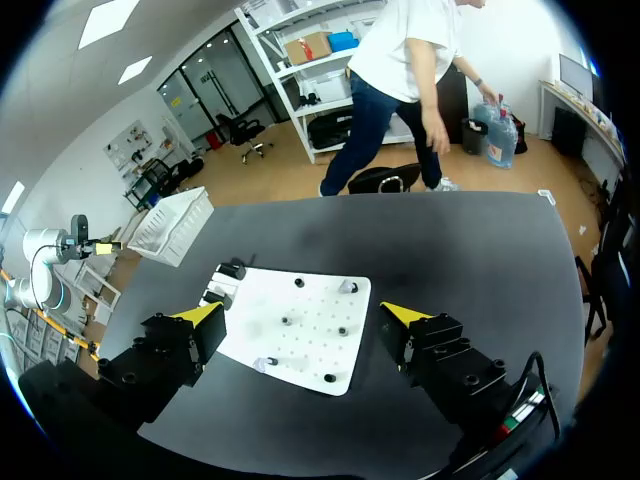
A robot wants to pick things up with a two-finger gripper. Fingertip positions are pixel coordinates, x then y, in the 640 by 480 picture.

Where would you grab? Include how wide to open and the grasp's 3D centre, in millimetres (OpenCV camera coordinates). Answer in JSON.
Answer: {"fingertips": [[229, 284], [238, 264]], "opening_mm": 43, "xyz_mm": [-135, 75, 366]}

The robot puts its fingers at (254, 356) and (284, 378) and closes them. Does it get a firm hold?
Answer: Yes

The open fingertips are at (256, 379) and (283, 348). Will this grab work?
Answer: Yes

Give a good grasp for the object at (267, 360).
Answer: [[267, 350], [271, 382]]

